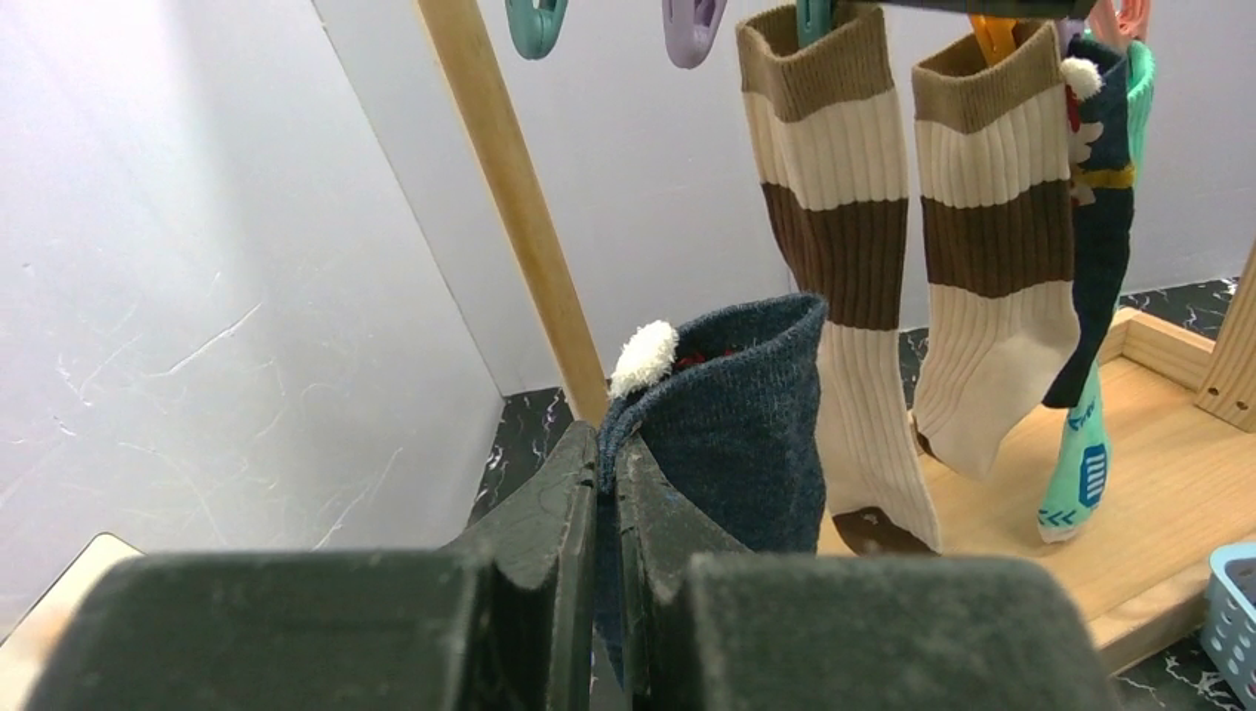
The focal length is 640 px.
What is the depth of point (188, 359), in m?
0.435
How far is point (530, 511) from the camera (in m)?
0.092
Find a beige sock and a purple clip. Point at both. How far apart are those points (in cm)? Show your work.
Beige sock: at (991, 132), depth ≈ 27.9 cm
Purple clip: at (695, 40), depth ≈ 20.7 cm
Offset across the image ≈ 14.0 cm
Depth offset = 27.9 − 20.7 = 7.2 cm
Straight-line distance = √(offset across the image² + depth offset²) = √(14.0² + 7.2²) = 15.7 cm
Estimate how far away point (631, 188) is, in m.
0.709
